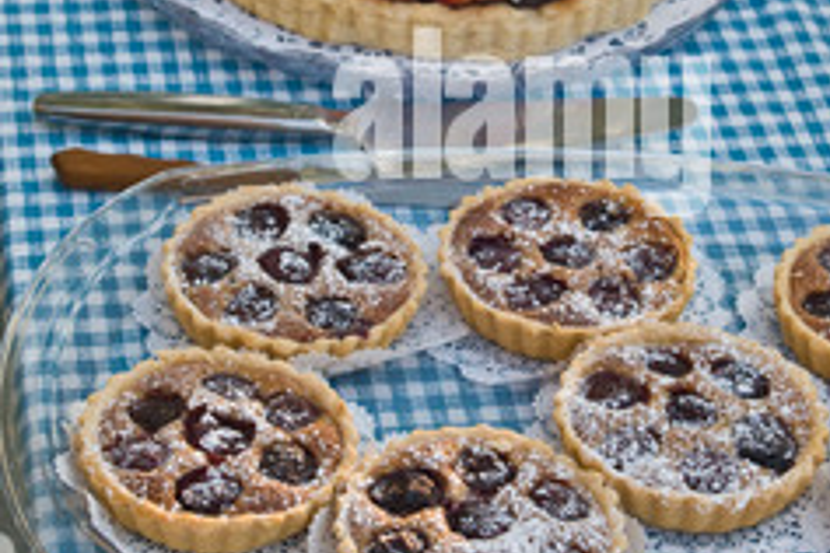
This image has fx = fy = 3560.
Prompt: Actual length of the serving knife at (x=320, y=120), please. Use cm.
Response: Probably 29.2 centimetres.

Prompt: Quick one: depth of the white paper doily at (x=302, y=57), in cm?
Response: 164.6 centimetres or so.

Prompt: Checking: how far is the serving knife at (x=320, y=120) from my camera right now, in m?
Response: It's 1.611 metres away.

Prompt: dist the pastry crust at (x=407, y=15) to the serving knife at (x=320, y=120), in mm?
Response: Looks like 73 millimetres.

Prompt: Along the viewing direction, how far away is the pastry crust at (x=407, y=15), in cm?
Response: It's 165.0 centimetres away.

